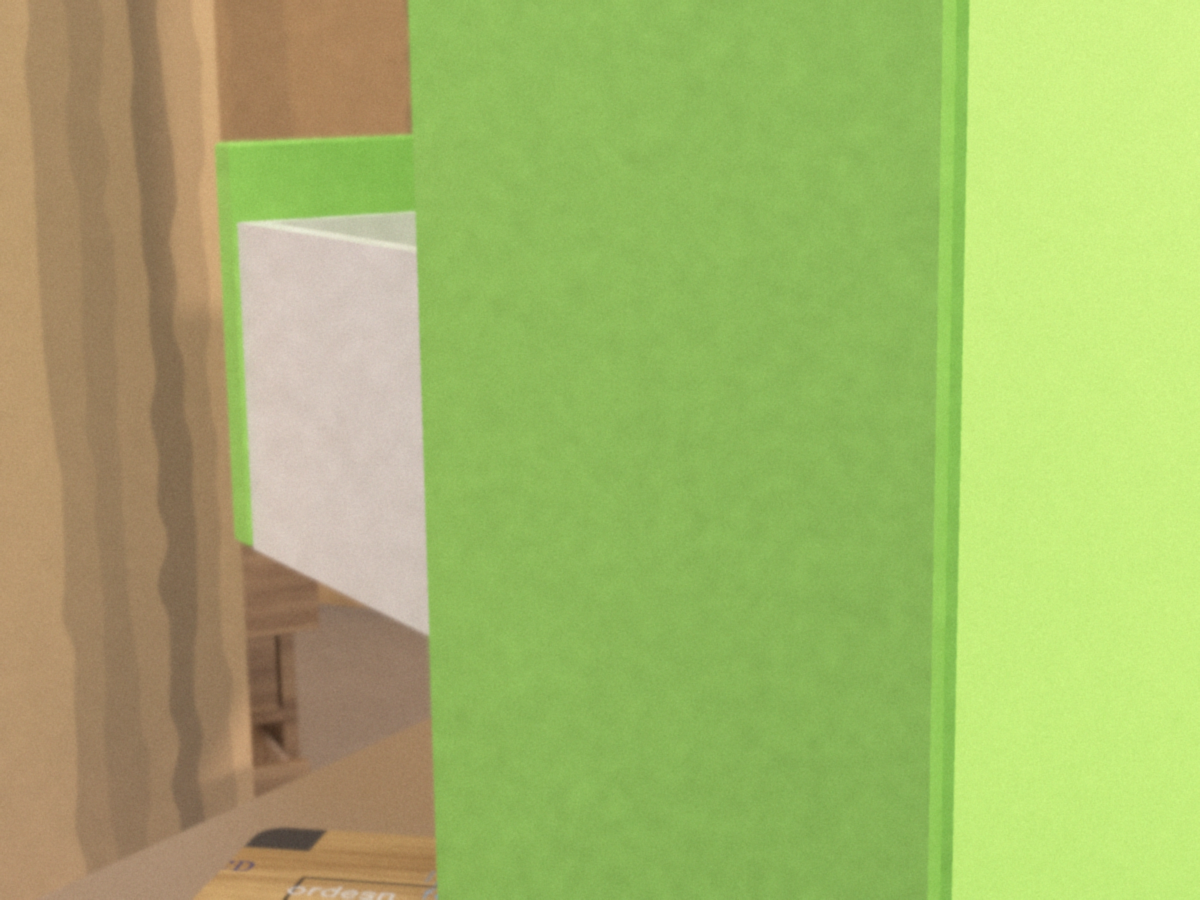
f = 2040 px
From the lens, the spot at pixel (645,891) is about 502 mm away.
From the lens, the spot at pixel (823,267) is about 414 mm away.
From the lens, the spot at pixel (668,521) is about 473 mm away.
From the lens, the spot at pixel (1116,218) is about 403 mm away.
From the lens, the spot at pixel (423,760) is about 973 mm away.
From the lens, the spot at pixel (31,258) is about 1015 mm away.
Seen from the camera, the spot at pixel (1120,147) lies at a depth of 401 mm.
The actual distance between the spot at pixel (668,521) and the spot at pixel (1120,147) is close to 136 mm.
